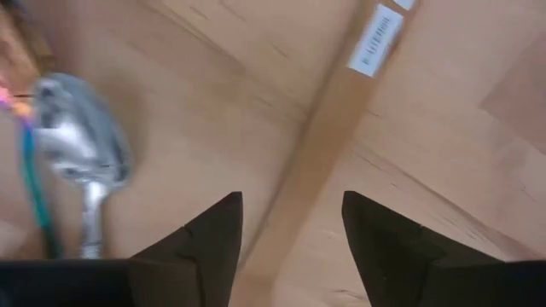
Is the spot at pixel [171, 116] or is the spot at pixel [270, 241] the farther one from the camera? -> I think the spot at pixel [270, 241].
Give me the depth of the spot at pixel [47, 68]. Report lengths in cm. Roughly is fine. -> The camera is 12 centimetres from the spot at pixel [47, 68].
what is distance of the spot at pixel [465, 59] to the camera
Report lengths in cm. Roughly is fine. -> It's about 13 centimetres away.
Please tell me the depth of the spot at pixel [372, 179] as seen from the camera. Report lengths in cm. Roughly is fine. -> Around 14 centimetres.
